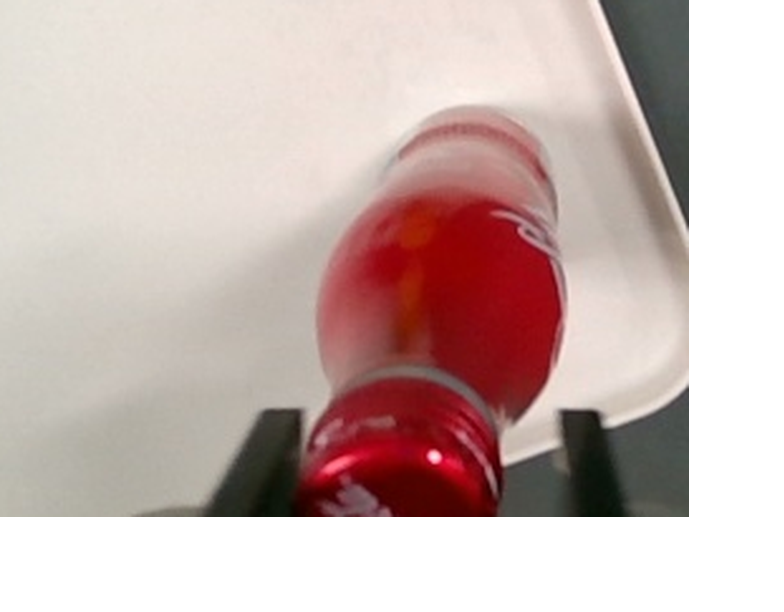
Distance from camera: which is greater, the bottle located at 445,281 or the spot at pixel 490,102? Between the bottle located at 445,281 and the spot at pixel 490,102, the greater distance from the camera belongs to the spot at pixel 490,102.
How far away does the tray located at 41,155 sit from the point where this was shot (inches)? From where the picture was taken, the tray located at 41,155 is about 12.7 in away.
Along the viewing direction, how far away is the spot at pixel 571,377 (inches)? Seen from the camera, the spot at pixel 571,377 lies at a depth of 12.5 in.
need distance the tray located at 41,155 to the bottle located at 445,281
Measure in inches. The direct distance between the tray located at 41,155 and the bottle located at 445,281 works out to 7.4 in.
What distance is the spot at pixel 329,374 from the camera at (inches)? The camera sees the spot at pixel 329,374 at a depth of 7.3 in.
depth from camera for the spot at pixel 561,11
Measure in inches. The camera sees the spot at pixel 561,11 at a depth of 11.2 in.
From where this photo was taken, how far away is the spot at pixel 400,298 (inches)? The spot at pixel 400,298 lies at roughly 6.8 in from the camera.
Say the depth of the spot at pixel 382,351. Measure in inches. The z-distance from the camera to the spot at pixel 382,351 is 6.5 in.
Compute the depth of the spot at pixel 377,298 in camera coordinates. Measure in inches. Judging by eye, the spot at pixel 377,298 is 7.0 in from the camera.
